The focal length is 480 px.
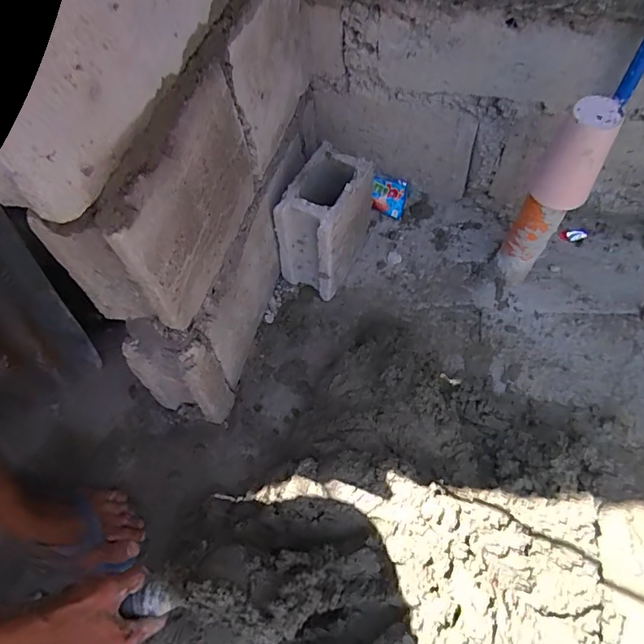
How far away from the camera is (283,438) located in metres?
0.725

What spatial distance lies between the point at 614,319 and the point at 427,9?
0.573 m

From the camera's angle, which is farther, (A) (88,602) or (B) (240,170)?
(B) (240,170)

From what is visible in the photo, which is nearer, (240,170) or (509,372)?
(240,170)

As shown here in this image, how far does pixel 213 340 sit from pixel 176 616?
35.7cm

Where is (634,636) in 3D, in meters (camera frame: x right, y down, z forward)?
(0.380, 0.382, 0.582)

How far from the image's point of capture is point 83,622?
451mm

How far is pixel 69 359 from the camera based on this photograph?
29.59 inches

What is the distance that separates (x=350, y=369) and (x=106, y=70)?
1.633 feet

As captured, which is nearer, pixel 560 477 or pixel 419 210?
pixel 560 477

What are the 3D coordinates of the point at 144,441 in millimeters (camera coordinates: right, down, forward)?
(-279, 188, 750)

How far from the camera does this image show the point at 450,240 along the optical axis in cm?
90.6

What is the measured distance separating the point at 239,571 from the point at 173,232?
0.367 meters

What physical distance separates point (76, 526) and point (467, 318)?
67.2 cm

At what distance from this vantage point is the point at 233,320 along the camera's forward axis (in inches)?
26.40

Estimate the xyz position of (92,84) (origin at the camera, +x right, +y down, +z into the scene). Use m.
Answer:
(-0.159, -0.164, 0.331)

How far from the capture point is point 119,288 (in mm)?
502

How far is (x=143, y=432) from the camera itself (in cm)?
75.7

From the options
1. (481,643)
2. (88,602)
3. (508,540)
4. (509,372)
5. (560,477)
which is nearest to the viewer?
(88,602)

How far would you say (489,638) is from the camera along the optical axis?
1.642ft

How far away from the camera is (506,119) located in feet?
2.527

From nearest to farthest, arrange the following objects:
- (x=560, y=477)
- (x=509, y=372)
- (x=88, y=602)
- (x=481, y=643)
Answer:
(x=88, y=602), (x=481, y=643), (x=560, y=477), (x=509, y=372)

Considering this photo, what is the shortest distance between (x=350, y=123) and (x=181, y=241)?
509 mm
